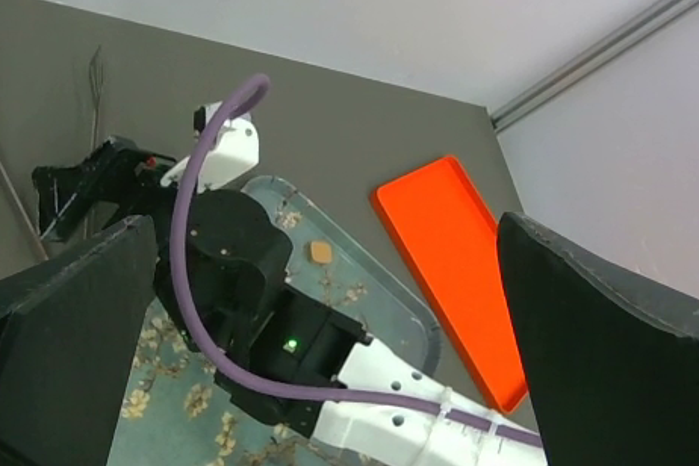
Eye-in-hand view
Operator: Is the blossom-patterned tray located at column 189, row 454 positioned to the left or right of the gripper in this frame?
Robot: Left, that's it.
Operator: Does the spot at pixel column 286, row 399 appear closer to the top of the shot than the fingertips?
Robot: No.
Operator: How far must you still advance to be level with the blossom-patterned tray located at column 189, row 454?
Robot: Looks like 4.2 centimeters.
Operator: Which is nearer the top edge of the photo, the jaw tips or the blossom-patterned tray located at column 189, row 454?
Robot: The jaw tips are closer to the top edge than the blossom-patterned tray located at column 189, row 454.
